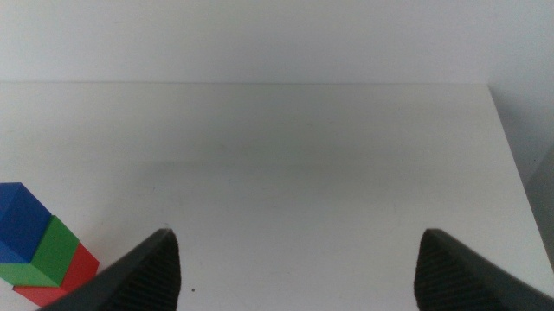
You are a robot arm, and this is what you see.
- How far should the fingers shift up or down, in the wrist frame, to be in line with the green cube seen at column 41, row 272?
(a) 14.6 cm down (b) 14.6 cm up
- (a) 14.6 cm down
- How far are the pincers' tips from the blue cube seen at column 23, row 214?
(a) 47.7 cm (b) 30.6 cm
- (b) 30.6 cm
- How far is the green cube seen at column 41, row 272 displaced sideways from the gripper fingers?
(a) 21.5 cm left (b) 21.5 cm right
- (a) 21.5 cm left
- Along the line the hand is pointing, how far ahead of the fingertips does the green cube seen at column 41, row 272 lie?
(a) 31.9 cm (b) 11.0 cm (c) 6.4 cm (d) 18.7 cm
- (d) 18.7 cm
